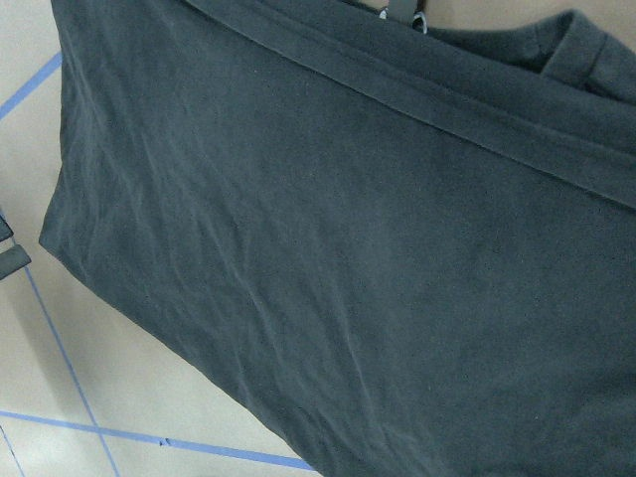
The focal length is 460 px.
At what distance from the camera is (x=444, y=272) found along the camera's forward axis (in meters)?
0.258

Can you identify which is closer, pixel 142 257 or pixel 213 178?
pixel 213 178

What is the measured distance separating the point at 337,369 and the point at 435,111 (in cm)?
18.8

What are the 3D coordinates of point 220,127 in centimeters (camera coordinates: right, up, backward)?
(-6.8, 7.5, -31.6)

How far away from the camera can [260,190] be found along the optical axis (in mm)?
314

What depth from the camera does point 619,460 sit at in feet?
0.767

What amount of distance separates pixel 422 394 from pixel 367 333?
5.0cm

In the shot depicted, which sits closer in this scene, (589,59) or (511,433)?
(589,59)

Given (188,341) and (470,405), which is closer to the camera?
(470,405)

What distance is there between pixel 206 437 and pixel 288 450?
0.109 meters

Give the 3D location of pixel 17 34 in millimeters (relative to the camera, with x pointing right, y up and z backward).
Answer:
(-275, 185, -416)

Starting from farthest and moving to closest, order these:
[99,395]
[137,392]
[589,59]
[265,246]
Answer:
[99,395] > [137,392] > [265,246] > [589,59]

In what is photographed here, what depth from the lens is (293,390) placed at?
0.359 meters

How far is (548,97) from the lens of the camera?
20.8cm

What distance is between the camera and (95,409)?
0.576 meters

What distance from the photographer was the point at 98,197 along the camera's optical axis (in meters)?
0.420

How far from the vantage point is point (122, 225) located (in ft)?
1.359

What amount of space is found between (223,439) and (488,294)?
314 millimetres

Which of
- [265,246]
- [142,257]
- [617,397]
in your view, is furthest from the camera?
[142,257]

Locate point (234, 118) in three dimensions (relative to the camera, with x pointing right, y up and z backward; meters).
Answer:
(-0.057, 0.079, -0.307)

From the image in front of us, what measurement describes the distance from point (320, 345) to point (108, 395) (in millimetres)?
349

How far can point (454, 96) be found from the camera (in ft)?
0.746

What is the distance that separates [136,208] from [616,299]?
351 mm
